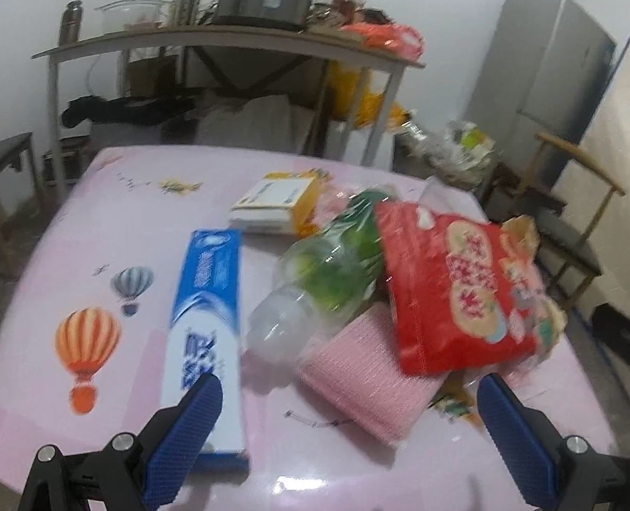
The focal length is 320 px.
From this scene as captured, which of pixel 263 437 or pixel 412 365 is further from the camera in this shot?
pixel 412 365

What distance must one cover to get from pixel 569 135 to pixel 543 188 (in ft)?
1.962

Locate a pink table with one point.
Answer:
(64, 264)

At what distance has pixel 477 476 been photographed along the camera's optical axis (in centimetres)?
15.3

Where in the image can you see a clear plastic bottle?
(315, 280)

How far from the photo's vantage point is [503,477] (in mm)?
151

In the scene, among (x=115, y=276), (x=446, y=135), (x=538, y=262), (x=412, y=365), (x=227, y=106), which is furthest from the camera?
(x=446, y=135)

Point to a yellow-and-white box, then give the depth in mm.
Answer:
(277, 200), 323 mm

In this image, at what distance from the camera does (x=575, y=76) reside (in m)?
1.112

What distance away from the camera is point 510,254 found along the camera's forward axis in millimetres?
265

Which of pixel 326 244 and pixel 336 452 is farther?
pixel 326 244

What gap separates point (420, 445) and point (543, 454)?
0.144m

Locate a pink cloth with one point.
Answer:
[367,387]

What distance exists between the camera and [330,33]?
2.240ft

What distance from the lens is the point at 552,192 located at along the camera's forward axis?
1.196 m

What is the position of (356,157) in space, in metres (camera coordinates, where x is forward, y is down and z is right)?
(1.635, -0.534, 0.213)

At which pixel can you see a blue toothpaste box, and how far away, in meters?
[205,336], 0.178 meters

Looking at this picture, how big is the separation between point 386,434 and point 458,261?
0.464 feet

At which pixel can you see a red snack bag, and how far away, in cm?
(459, 295), 21.2 cm

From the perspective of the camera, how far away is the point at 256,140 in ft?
4.196

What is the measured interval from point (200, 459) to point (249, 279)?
17.3 centimetres

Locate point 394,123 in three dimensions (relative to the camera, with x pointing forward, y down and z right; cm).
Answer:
(166.2, -76.7, 43.4)

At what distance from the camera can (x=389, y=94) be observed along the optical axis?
758mm
